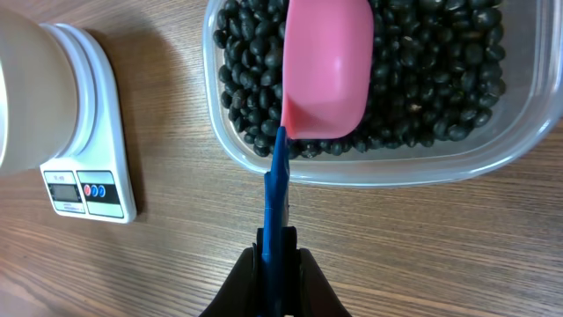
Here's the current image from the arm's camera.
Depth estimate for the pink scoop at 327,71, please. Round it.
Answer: around 12 cm
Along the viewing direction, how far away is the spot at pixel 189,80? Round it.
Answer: around 26 cm
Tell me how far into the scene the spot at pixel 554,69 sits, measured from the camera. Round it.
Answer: around 10 cm
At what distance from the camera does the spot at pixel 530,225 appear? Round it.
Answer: around 17 cm
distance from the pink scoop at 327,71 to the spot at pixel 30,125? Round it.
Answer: around 25 cm
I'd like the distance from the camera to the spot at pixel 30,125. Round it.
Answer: around 23 cm
